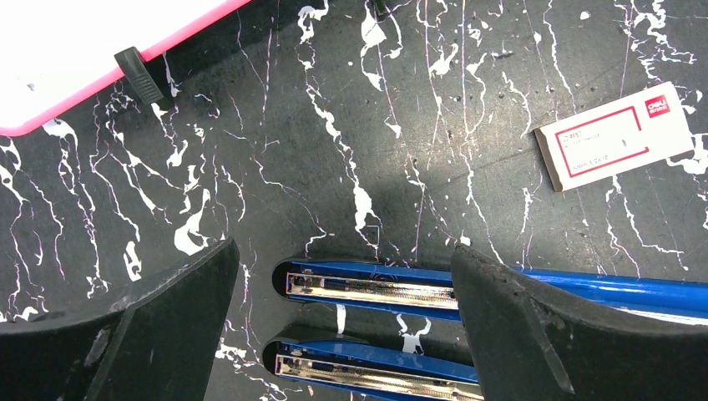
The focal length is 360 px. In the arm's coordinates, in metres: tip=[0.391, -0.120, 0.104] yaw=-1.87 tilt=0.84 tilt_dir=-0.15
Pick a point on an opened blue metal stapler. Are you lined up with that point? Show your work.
Opened blue metal stapler: at (368, 288)
Where the gripper would land, going straight down: (366, 224)
Error right in the picture ≈ 0.006 m
Error up in the picture ≈ -0.035 m
Picture right, in the arm's axes = (cos(yaw), sin(yaw)) = (cos(-1.87), sin(-1.87)) = (-0.295, -0.956)
Picture up, in the arm's axes = (-sin(yaw), cos(yaw)) = (0.956, -0.295)
Move = error right × picture right + error up × picture up = 0.006 × (-0.295, -0.956) + (-0.035) × (0.956, -0.295) = (-0.035, 0.005) m
Target = tip + move = (0.391, -0.120) + (-0.035, 0.005) = (0.356, -0.115) m
Length of the move = √((-0.035)² + 0.005²) = 0.035 m
Lined up (within 0.02 m)? 0.035 ≥ 0.02, so no
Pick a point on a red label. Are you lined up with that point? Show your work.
Red label: at (657, 106)
Where the gripper would land, going straight down: (366, 224)
Error right in the picture ≈ 0.159 m
Error up in the picture ≈ 0.068 m
Picture right, in the arm's axes = (cos(yaw), sin(yaw)) = (cos(-1.87), sin(-1.87)) = (-0.295, -0.956)
Picture up, in the arm's axes = (-sin(yaw), cos(yaw)) = (0.956, -0.295)
Move = error right × picture right + error up × picture up = 0.159 × (-0.295, -0.956) + 0.068 × (0.956, -0.295) = (0.018, -0.172) m
Target = tip + move = (0.391, -0.120) + (0.018, -0.172) = (0.409, -0.292) m
Length of the move = √(0.018² + (-0.172)²) = 0.173 m
Lined up (within 0.02 m)? 0.173 ≥ 0.02, so no
